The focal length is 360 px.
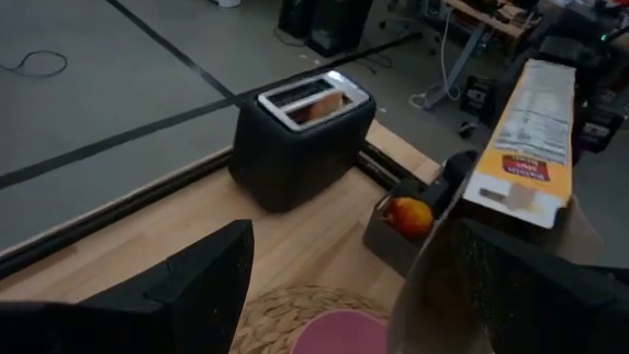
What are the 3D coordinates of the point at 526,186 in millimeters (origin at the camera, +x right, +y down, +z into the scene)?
(121, 5, 197)

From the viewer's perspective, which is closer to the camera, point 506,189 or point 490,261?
point 490,261

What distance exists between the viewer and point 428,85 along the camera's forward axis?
10.298 feet

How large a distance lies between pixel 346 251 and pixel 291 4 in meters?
3.00

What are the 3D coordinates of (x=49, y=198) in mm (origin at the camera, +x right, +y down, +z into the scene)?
(-1112, 90, 1523)

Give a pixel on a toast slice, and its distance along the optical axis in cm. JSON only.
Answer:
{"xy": [316, 103], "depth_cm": 57.7}

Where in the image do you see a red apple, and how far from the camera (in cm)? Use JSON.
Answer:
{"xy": [410, 216], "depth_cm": 61.1}

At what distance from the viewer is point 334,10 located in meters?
2.86

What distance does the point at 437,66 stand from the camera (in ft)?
11.36

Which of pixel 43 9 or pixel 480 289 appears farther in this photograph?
pixel 43 9

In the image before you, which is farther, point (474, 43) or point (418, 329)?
point (474, 43)

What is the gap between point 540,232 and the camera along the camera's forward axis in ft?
0.61

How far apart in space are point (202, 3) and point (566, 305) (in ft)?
12.08

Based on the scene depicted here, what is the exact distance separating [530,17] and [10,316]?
2941 mm

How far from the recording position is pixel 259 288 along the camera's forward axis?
0.52m

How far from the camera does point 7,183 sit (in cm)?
152.8

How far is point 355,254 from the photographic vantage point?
609 millimetres

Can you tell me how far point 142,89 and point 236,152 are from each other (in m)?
1.88

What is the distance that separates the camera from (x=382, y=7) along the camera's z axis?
4069 millimetres
